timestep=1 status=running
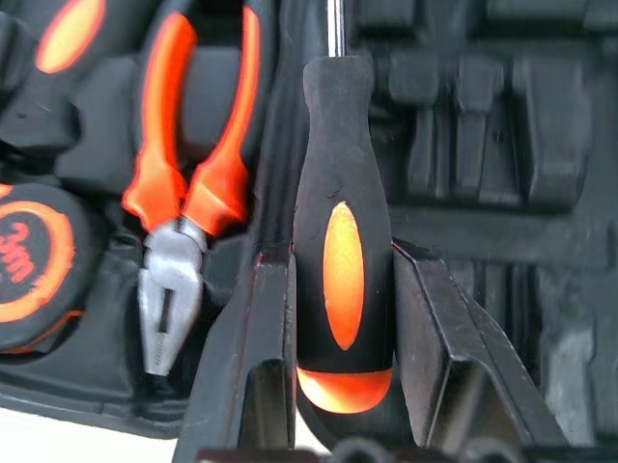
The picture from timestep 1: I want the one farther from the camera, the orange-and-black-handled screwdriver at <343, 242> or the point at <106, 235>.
point at <106, 235>

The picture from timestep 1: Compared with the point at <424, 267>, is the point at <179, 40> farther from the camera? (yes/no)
Yes

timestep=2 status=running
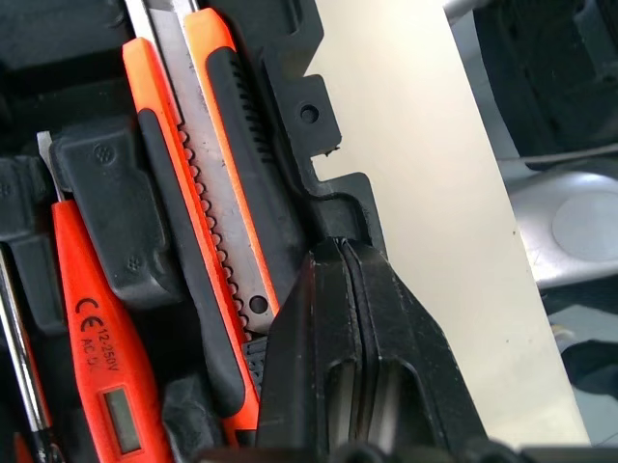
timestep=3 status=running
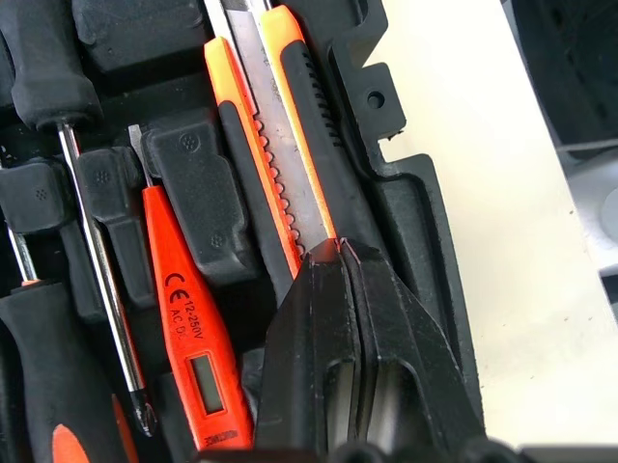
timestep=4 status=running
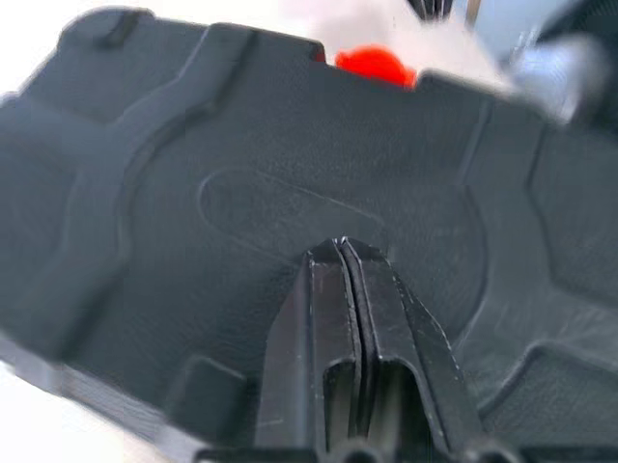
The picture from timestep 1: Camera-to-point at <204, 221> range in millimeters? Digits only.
116

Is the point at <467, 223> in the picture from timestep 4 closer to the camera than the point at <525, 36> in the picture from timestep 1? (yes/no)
Yes

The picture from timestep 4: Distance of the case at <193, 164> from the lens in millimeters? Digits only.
114

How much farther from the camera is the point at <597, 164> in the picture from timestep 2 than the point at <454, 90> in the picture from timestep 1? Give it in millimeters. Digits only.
153

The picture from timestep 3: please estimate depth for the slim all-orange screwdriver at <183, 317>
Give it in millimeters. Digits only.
104

